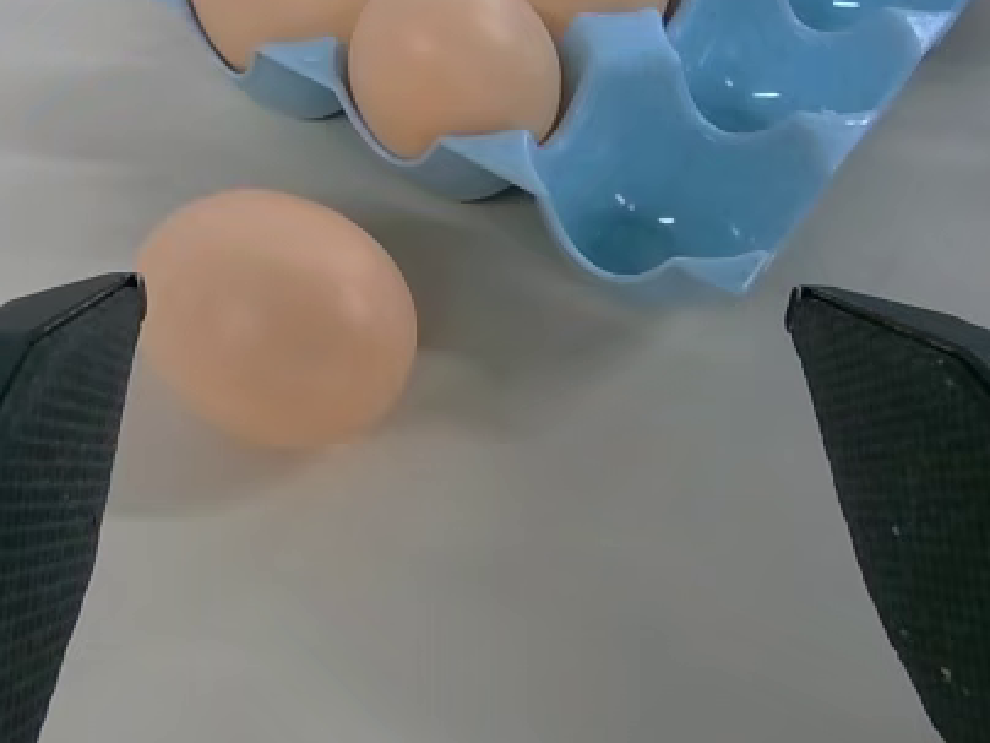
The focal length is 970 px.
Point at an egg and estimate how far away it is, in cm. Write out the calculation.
Location: (280, 332)
Endpoints: (276, 192), (276, 447)
Apparent size = 447 - 192 = 255 px
Physical size ≈ 3.8 cm
Depth = focal length · physical size / apparent size = 970 · 3.8 / 255 = 14.5 cm
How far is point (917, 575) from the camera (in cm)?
7.9
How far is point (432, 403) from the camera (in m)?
0.159
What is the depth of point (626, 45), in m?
0.179
